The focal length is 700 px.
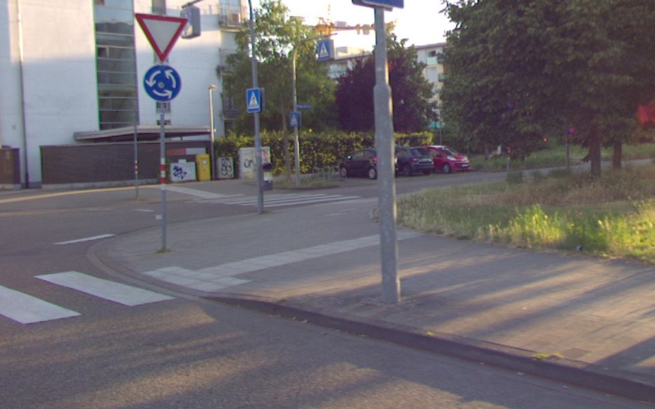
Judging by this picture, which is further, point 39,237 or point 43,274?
point 39,237

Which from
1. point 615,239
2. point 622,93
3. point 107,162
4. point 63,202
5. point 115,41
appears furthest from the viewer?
point 115,41

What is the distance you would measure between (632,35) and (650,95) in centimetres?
159

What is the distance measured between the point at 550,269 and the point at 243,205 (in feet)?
55.0

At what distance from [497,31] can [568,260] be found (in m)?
7.12

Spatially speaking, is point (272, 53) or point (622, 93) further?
point (272, 53)

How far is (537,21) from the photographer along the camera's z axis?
1407 centimetres

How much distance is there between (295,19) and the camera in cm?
3135

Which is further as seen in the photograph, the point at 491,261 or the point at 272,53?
the point at 272,53

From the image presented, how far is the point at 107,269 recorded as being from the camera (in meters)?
11.1

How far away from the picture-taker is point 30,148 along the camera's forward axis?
126 feet

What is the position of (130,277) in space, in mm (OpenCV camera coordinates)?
(-2670, 960, 10317)

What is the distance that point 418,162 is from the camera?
35421mm

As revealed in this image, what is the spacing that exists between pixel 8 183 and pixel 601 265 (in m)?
34.4

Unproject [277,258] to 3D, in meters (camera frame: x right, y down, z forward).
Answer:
(-0.69, 0.75, 10.44)

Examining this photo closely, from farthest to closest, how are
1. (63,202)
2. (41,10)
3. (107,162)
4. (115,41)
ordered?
(115,41) → (41,10) → (107,162) → (63,202)

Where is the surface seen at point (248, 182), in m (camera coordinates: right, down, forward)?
(-3.73, -1.08, 35.53)

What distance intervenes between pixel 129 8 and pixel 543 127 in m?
32.1

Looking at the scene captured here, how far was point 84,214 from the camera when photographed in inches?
937

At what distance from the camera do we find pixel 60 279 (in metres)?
10.2

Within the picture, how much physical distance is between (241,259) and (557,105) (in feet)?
28.7

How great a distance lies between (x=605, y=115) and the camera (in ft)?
49.9

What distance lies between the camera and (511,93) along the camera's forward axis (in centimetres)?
1522
